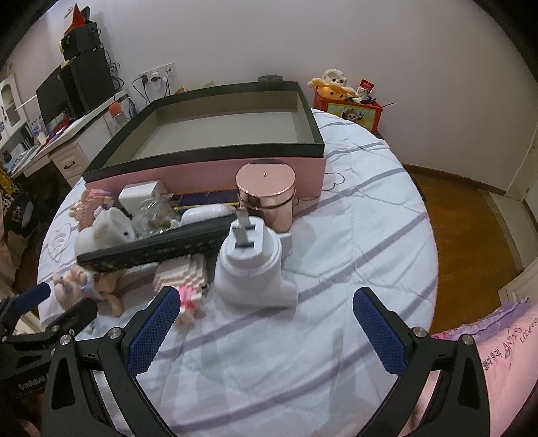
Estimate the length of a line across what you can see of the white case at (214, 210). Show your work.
Physical size ≈ 4.4 cm
Opposite edges: (181, 218), (233, 206)
Size in the image = √((233 - 181)² + (218 - 206)²) = 53 px
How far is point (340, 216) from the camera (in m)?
0.182
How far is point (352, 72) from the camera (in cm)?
80.8
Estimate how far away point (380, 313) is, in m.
0.078
